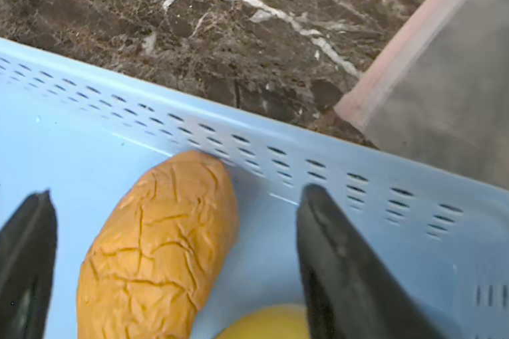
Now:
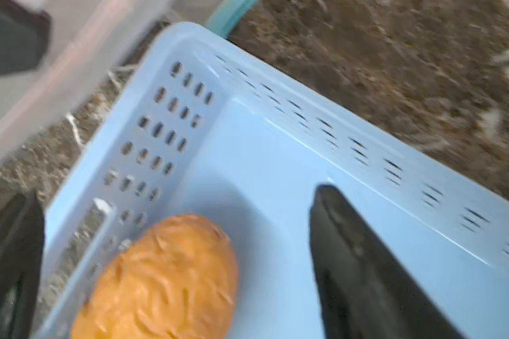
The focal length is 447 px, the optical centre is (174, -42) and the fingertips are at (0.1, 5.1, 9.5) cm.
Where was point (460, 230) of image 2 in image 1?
[115, 120]
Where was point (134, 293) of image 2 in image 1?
out of view
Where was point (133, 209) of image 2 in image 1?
out of view
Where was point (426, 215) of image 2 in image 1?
[98, 119]
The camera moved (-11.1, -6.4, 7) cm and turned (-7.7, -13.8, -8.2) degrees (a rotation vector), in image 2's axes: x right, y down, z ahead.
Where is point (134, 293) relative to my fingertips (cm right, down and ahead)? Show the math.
Same point in image 1: out of view, so can't triangulate
Depth by eye ≈ 20.6 cm
Right of the camera ≈ -1.8 cm
Down from the camera ≈ 14.5 cm
From the fingertips = (right, down, depth) − fingertips = (-1.8, 14.5, 20.6) − (0.1, 5.1, 9.5) = (-1.9, 9.4, 11.1) cm
Between the fingers? no
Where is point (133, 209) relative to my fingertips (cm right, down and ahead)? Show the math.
Same point in image 1: out of view, so can't triangulate
Depth by eye ≈ 24.6 cm
Right of the camera ≈ -2.3 cm
Down from the camera ≈ 12.9 cm
From the fingertips = (right, down, depth) − fingertips = (-2.3, 12.9, 24.6) − (0.1, 5.1, 9.5) = (-2.4, 7.8, 15.1) cm
Between the fingers? no
